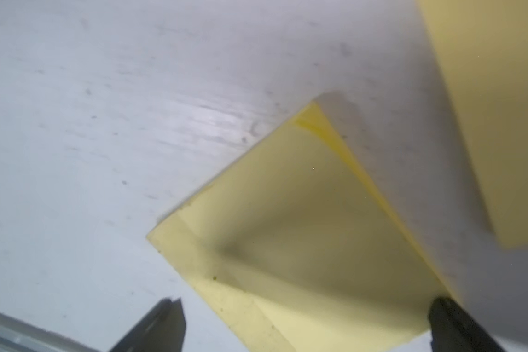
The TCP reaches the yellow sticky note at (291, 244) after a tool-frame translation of 0.3 cm left, 1.9 cm up and 0.9 cm forward.
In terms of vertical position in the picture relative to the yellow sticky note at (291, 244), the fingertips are further down.
